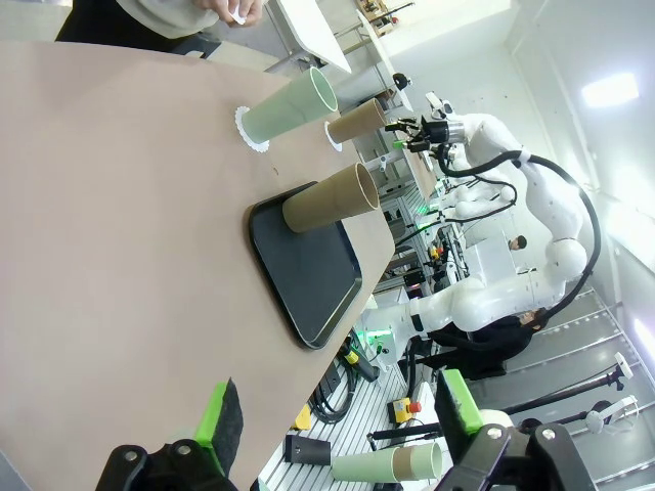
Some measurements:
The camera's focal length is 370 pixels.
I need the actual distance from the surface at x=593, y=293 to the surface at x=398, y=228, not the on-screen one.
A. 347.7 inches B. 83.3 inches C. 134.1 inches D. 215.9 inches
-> C. 134.1 inches
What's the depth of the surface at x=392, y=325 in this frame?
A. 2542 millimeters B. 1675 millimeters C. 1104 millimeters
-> C. 1104 millimeters
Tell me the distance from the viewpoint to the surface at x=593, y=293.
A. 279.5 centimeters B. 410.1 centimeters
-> B. 410.1 centimeters
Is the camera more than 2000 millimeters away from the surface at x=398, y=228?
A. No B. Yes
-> B. Yes
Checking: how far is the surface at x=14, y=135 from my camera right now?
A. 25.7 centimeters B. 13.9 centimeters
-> A. 25.7 centimeters
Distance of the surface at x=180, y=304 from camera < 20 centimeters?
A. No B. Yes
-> A. No
